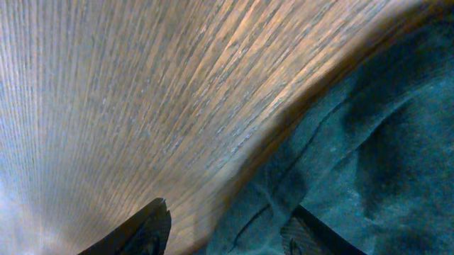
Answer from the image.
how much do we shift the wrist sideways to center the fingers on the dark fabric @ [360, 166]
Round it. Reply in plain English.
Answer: Lining my fingers up with the dark fabric @ [360, 166] takes a sideways move of 2 in right.
